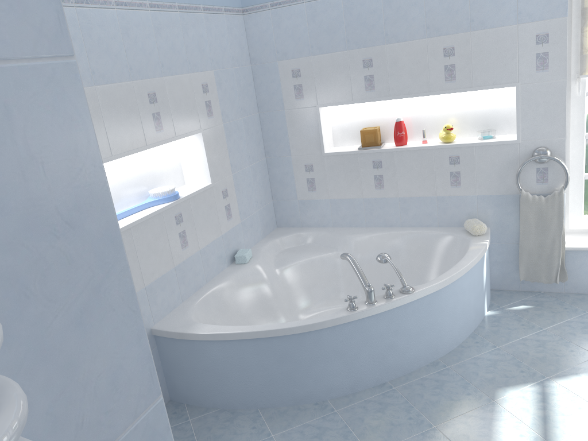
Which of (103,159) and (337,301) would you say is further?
(337,301)

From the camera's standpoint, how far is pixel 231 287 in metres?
3.12

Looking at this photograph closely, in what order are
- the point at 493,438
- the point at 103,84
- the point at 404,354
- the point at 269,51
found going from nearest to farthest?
the point at 493,438, the point at 103,84, the point at 404,354, the point at 269,51

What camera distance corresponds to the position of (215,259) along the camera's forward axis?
3178 millimetres

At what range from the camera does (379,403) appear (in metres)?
2.50

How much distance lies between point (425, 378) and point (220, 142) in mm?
1847

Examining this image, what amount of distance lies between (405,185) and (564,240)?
3.36 feet

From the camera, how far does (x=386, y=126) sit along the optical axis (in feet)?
11.7

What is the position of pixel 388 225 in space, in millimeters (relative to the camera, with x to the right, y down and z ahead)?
(666, 34, 3589)

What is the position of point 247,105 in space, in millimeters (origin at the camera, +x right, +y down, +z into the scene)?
(-323, -804, 3558)

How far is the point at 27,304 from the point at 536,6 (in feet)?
10.3

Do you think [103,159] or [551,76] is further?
[551,76]

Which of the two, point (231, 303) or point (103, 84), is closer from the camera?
point (103, 84)

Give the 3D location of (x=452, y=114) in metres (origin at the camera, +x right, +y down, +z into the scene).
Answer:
(1.04, -0.70, 3.36)

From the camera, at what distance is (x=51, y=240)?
401mm

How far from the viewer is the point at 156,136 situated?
8.79 feet

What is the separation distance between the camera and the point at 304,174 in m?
3.72

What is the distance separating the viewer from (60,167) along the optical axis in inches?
16.1

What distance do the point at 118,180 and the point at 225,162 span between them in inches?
31.2

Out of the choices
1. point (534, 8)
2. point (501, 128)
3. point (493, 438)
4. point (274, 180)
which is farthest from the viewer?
point (274, 180)

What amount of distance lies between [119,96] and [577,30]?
101 inches

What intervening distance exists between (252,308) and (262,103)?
148 centimetres

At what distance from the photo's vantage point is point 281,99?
360 centimetres
